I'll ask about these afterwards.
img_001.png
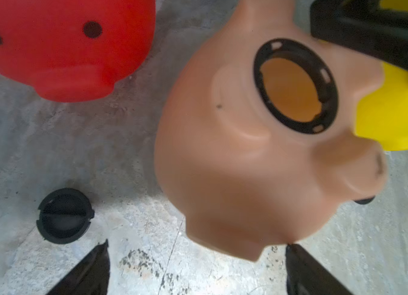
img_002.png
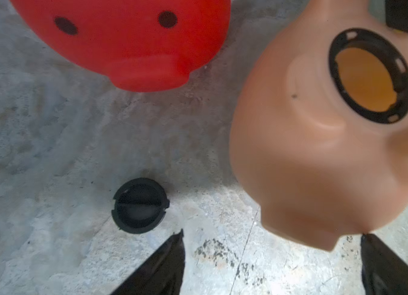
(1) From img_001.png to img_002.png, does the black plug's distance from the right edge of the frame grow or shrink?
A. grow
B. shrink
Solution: B
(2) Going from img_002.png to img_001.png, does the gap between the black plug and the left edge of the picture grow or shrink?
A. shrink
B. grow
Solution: A
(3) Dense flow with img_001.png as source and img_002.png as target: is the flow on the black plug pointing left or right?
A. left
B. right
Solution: B
